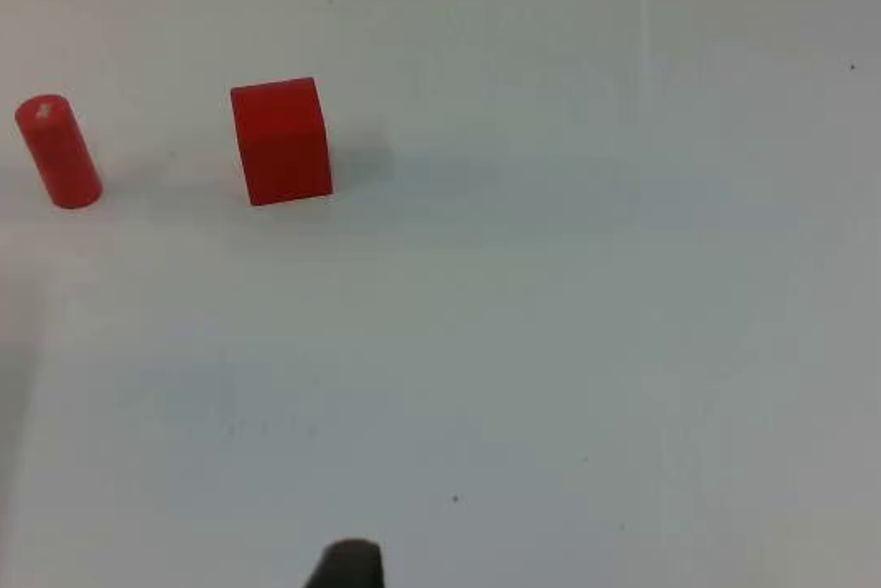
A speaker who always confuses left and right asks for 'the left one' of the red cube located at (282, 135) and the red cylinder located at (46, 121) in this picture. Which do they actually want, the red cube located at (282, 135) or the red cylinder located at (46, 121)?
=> The red cube
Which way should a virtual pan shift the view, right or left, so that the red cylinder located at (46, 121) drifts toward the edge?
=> Right
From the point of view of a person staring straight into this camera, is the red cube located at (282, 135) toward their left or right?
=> Right
